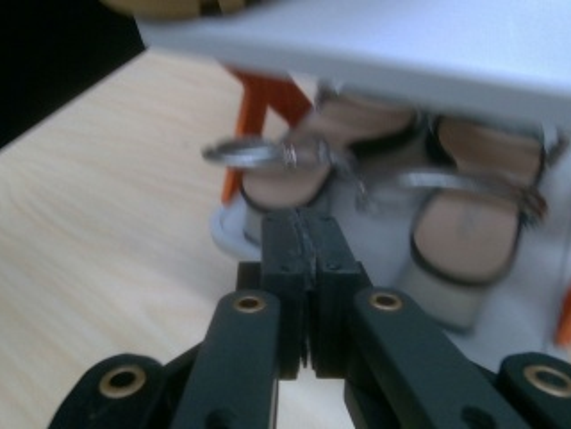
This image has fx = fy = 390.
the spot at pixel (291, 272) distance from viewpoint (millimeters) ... 76
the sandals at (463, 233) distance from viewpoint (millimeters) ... 210
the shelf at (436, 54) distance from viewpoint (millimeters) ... 120
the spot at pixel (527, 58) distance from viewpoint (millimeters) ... 114
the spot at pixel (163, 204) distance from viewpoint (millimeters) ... 332
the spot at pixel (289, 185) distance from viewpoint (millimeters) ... 247
